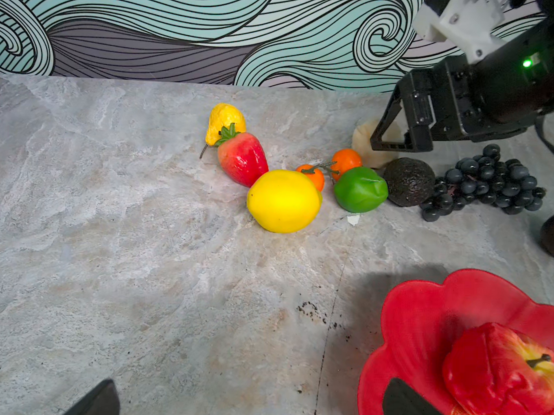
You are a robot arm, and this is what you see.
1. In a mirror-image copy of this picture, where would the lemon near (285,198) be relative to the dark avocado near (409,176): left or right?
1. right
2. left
1
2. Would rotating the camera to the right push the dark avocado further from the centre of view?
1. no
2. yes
1
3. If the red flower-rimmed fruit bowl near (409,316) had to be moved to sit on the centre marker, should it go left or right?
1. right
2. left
2
